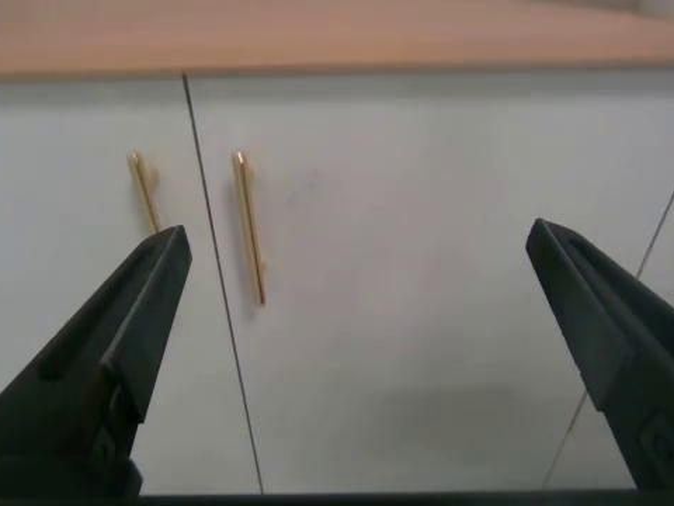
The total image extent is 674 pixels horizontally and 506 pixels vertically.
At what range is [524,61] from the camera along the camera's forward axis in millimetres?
310

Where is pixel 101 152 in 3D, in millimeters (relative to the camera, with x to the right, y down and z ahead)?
(-179, -76, 343)

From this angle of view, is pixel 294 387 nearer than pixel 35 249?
No

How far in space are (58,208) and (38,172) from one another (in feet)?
0.109

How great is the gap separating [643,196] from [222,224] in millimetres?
346

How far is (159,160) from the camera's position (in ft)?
1.142

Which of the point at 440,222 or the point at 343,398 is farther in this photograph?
the point at 343,398

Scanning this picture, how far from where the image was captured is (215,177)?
35.9 cm

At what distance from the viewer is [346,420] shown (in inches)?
21.99

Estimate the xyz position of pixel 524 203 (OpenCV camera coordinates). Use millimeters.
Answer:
(152, -40, 378)

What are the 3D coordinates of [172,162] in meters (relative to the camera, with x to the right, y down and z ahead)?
(-0.127, -0.069, 0.349)

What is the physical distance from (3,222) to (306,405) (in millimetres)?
358

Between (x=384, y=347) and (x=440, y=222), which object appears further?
(x=384, y=347)

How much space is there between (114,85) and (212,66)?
7.3 cm

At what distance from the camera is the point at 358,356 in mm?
486

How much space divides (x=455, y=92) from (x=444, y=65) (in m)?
0.021

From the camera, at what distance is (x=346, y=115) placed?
13.00 inches

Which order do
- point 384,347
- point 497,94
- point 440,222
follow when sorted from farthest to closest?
1. point 384,347
2. point 440,222
3. point 497,94

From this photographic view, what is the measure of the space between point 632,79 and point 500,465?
1.679 ft

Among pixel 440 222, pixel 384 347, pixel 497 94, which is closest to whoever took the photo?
pixel 497 94

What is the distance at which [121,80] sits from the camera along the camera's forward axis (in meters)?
0.311

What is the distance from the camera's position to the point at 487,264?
0.415m

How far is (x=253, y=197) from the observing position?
1.212ft
